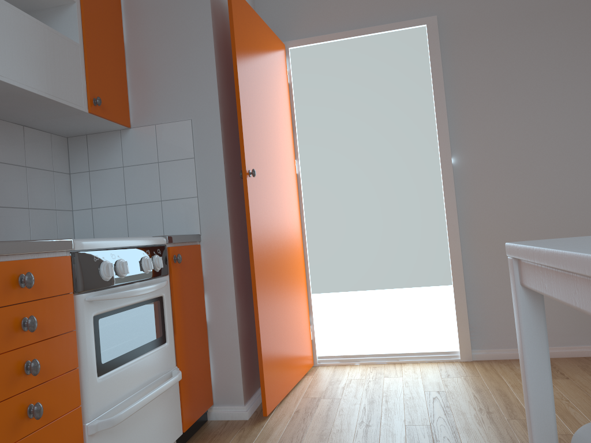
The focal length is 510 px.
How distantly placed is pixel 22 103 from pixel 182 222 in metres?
0.84

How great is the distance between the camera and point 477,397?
235 cm

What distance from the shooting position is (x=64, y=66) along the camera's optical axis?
2.04m

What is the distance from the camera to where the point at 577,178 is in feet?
9.52

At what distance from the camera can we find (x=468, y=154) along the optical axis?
3.03 m

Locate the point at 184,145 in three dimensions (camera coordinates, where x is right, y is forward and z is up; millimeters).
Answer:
(-454, 2441, 338)

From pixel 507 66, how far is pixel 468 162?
1.99 ft

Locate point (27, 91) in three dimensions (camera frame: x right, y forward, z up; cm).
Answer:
(-90, 182, 44)

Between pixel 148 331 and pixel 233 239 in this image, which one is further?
pixel 233 239

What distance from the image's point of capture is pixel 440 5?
3.09 meters

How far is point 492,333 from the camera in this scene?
2.98m

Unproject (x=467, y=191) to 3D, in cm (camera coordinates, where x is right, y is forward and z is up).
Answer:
(111, 303, 15)

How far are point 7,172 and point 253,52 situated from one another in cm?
130

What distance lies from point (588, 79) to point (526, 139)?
0.47 m

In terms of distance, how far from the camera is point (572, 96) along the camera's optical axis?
9.57ft

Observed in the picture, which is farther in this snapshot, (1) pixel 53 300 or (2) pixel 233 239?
(2) pixel 233 239

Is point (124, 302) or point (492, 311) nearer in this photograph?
point (124, 302)

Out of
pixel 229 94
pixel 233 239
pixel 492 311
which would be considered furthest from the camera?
pixel 492 311

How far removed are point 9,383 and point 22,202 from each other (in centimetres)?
124

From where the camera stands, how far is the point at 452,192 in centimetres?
302

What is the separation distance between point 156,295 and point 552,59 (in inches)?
101

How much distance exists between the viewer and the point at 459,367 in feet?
9.39

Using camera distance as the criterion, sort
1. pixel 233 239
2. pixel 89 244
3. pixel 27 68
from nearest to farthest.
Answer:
pixel 89 244, pixel 27 68, pixel 233 239
